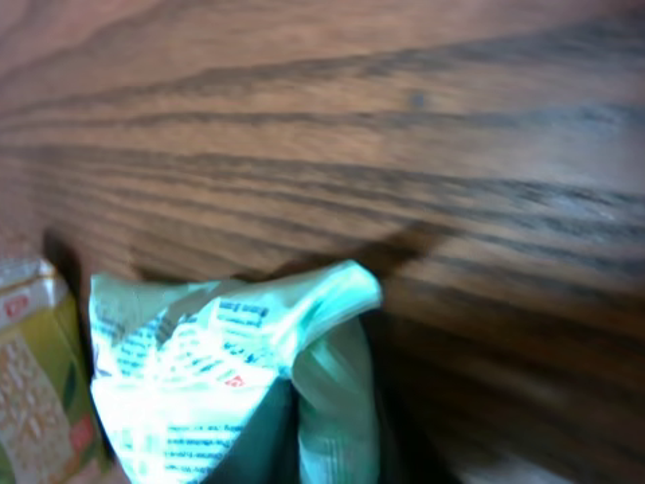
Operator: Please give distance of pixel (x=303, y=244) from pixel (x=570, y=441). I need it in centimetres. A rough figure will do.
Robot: 7 centimetres
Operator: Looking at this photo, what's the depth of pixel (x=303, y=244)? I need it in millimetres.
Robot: 105 millimetres
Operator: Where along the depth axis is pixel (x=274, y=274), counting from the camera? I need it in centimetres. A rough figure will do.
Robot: 11 centimetres
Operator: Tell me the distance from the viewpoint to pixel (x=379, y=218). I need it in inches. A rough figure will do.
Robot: 4 inches
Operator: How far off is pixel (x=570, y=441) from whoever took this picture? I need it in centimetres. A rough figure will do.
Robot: 8 centimetres
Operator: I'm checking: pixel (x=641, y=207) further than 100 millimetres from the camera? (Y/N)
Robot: N
